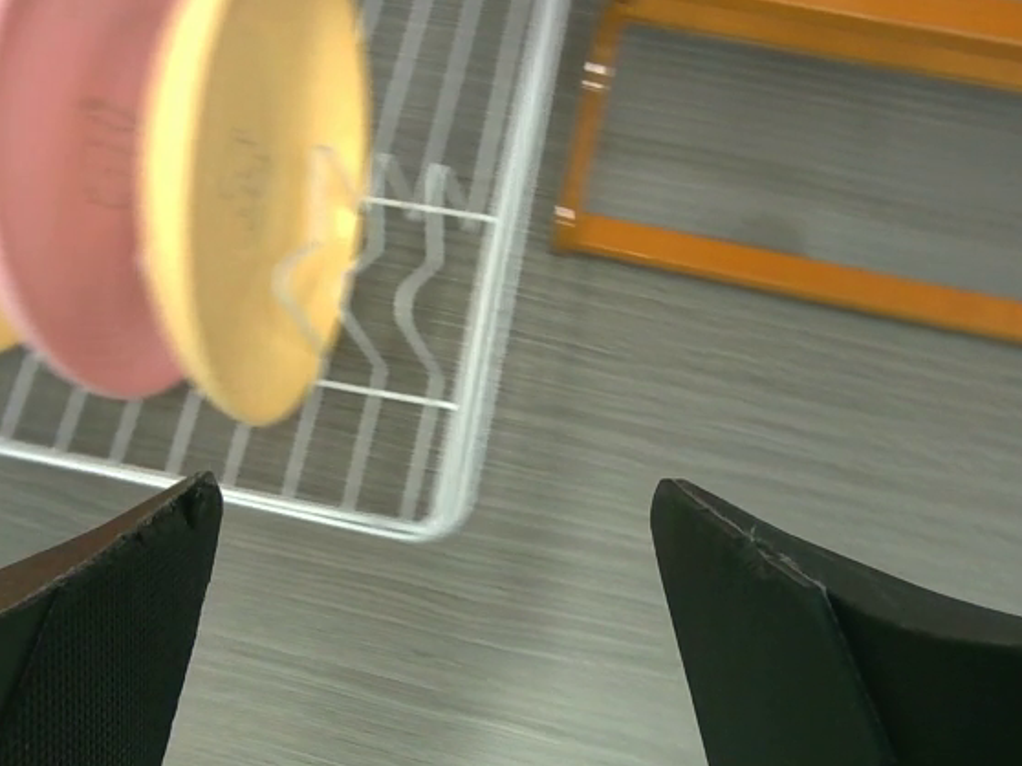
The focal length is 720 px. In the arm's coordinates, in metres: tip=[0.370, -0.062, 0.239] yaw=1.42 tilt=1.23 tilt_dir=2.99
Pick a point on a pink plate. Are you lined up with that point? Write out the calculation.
Pink plate: pixel (57, 37)
Going straight down, the gripper lands at: (445, 596)
Gap right in the image ≈ -0.144 m
Gap up in the image ≈ 0.184 m
Image right, in the arm's axes = (cos(yaw), sin(yaw)) = (cos(1.42), sin(1.42)) = (0.150, 0.989)
Image up, in the arm's axes = (-sin(yaw), cos(yaw)) = (-0.989, 0.150)
Move = gap right · image right + gap up · image up = -0.144 · (0.150, 0.989) + 0.184 · (-0.989, 0.150) = (-0.204, -0.115) m
Goal = tip + move = (0.370, -0.062) + (-0.204, -0.115) = (0.166, -0.177) m
Length of the move = √((-0.204)² + (-0.115)²) = 0.234 m
Lined up (within 0.02 m)? 0.234 ≥ 0.02, so no
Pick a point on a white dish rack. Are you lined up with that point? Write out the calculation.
White dish rack: pixel (378, 457)
Going straight down, the gripper lands at: (445, 596)
Gap right in the image ≈ -0.035 m
Gap up in the image ≈ 0.071 m
Image right, in the arm's axes = (cos(yaw), sin(yaw)) = (cos(1.42), sin(1.42)) = (0.150, 0.989)
Image up, in the arm's axes = (-sin(yaw), cos(yaw)) = (-0.989, 0.150)
Move = gap right · image right + gap up · image up = -0.035 · (0.150, 0.989) + 0.071 · (-0.989, 0.150) = (-0.075, -0.024) m
Goal = tip + move = (0.370, -0.062) + (-0.075, -0.024) = (0.295, -0.086) m
Length of the move = √((-0.075)² + (-0.024)²) = 0.079 m
Lined up (within 0.02 m)? 0.079 ≥ 0.02, so no
